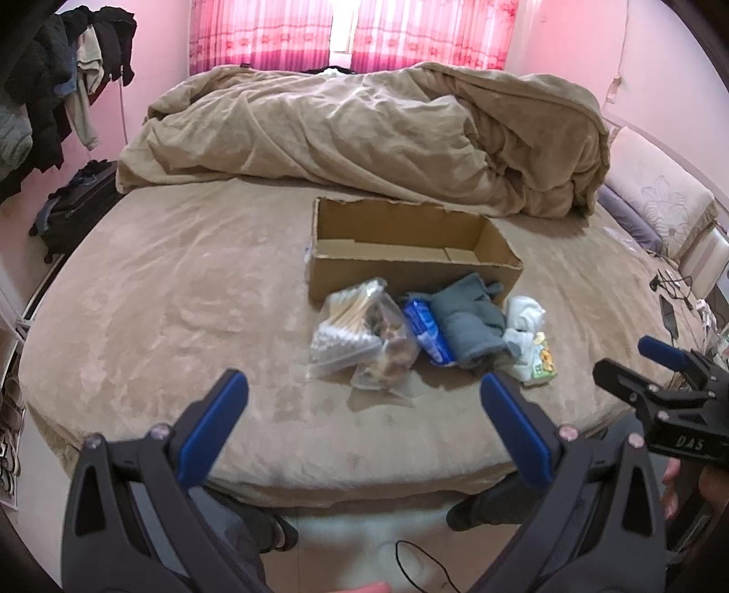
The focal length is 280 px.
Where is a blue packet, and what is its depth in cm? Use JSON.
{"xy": [426, 329], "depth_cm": 25.5}
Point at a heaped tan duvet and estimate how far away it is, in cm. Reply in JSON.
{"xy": [364, 136], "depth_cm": 45.6}
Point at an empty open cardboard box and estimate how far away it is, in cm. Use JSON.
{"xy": [410, 260], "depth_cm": 27.1}
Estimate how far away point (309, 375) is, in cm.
25.7
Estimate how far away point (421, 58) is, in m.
1.90
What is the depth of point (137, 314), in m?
0.26
